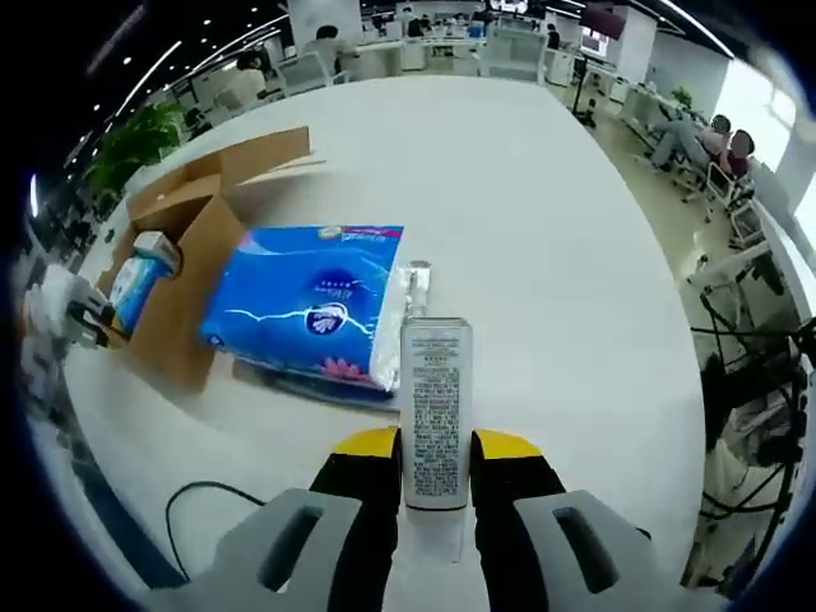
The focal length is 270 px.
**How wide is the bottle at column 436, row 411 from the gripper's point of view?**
0.027 metres

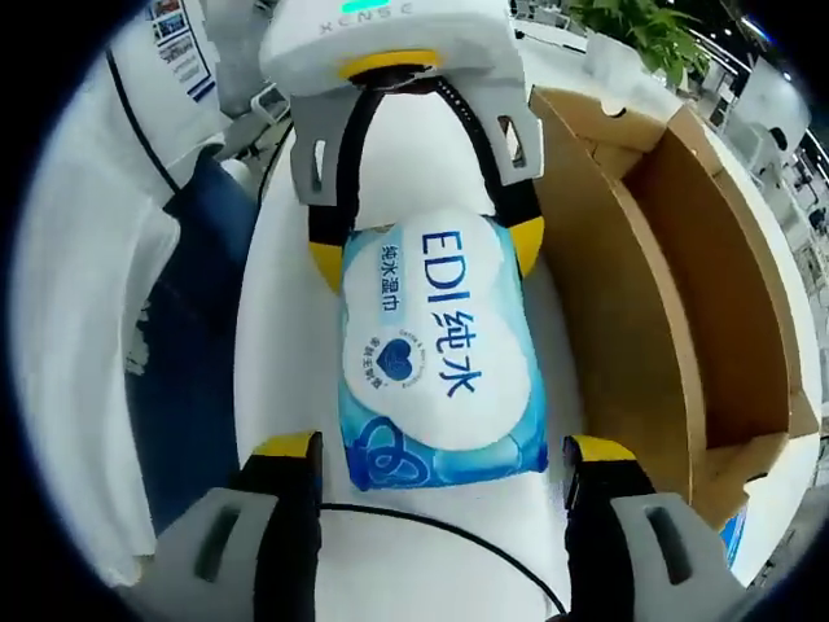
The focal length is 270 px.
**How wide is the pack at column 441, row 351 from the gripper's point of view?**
0.079 metres

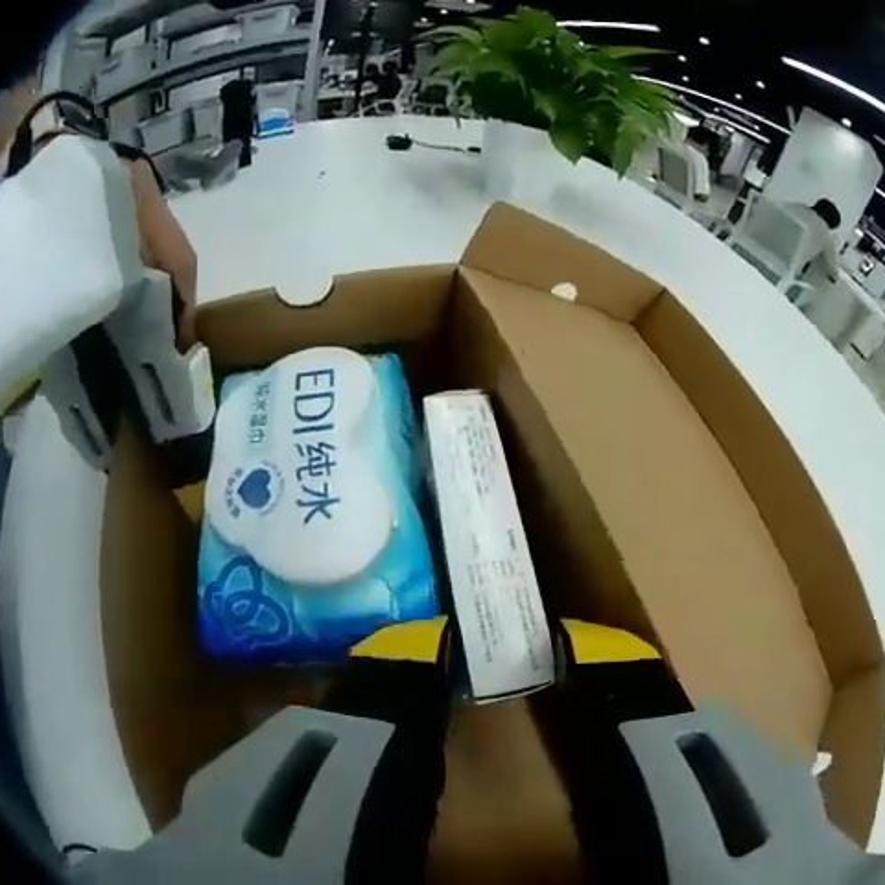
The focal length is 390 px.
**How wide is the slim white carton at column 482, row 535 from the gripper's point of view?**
0.026 metres

